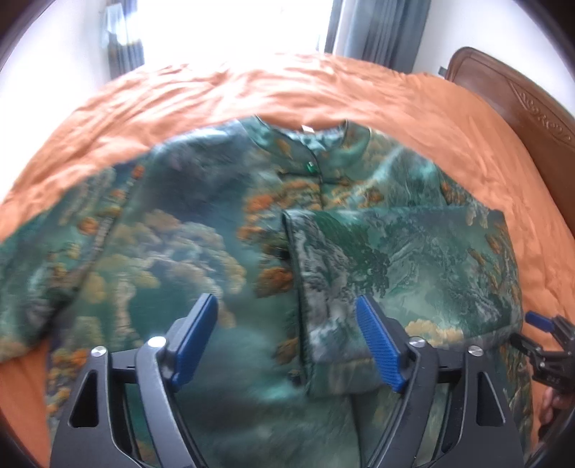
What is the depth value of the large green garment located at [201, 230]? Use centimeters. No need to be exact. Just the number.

17

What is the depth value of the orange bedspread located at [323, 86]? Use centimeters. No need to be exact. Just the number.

47

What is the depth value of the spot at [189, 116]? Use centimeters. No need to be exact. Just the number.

31

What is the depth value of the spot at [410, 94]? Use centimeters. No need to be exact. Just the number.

66

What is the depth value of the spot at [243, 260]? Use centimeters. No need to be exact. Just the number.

16

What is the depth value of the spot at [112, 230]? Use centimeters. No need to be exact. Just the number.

15

